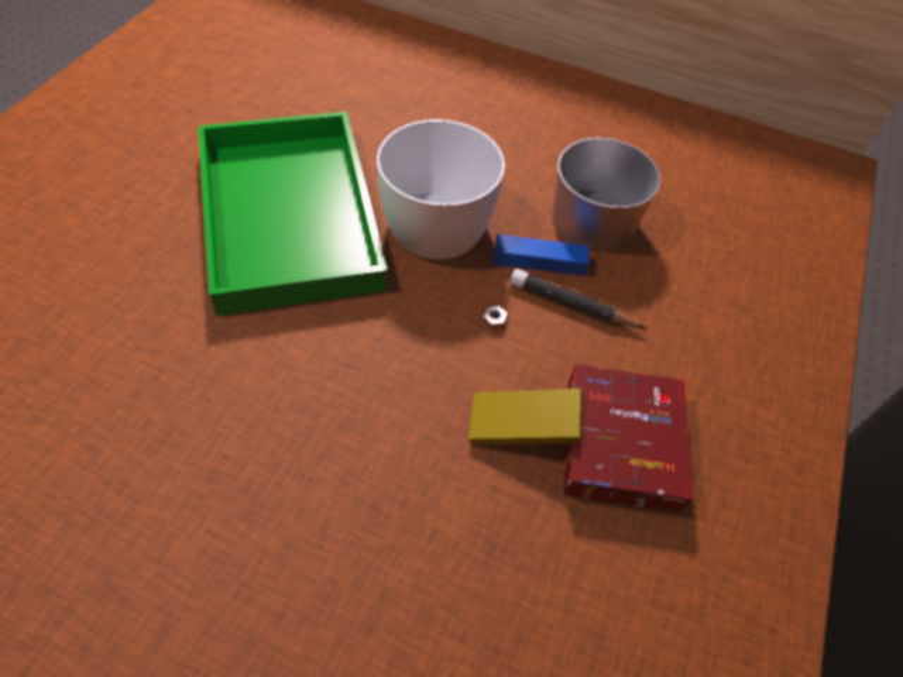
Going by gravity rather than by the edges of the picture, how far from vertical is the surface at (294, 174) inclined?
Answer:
~90 deg
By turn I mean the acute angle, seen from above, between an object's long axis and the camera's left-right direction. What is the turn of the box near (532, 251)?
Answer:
~6 deg
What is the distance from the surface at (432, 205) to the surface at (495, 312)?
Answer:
~0.12 m
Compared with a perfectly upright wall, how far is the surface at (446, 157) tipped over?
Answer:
~7 deg
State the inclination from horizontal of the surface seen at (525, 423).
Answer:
~20 deg
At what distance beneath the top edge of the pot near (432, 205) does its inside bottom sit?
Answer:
~0.09 m
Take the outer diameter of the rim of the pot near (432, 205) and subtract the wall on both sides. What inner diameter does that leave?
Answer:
~0.12 m
